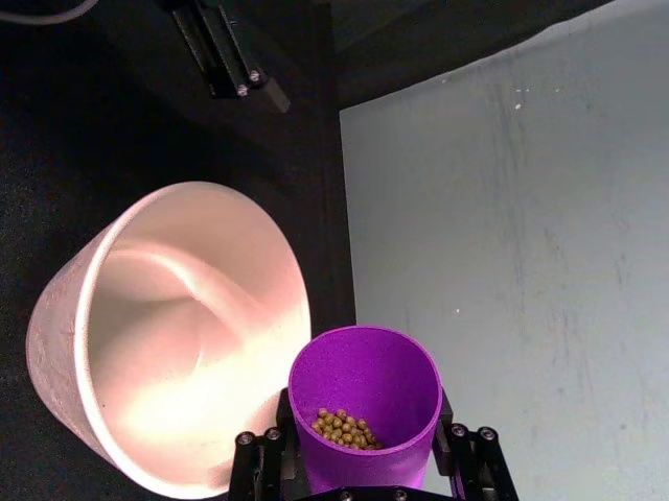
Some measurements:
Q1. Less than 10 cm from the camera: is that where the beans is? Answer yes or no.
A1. no

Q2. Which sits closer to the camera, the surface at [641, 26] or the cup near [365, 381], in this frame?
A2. the cup near [365, 381]

